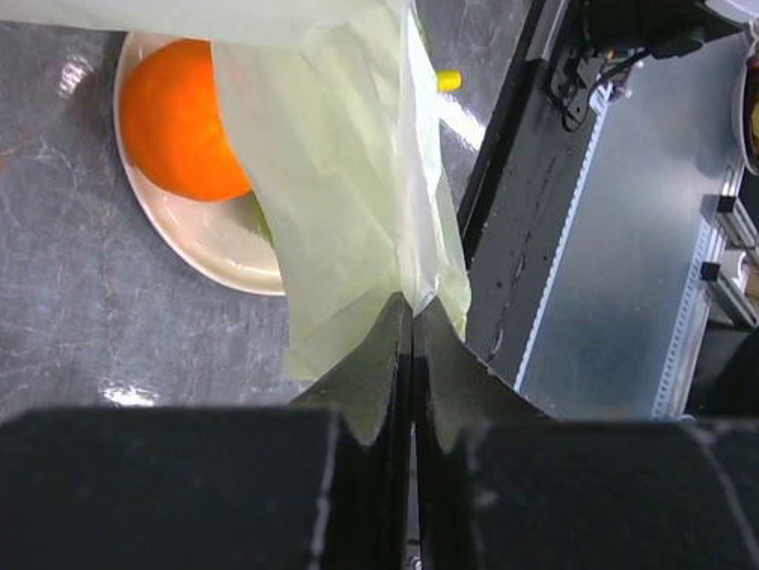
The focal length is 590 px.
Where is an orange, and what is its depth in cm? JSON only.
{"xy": [175, 140], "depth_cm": 25.0}
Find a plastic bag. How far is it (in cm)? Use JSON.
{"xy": [323, 65], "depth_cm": 14.9}
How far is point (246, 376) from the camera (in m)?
0.361
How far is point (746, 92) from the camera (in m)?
0.872
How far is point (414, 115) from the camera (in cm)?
13.7
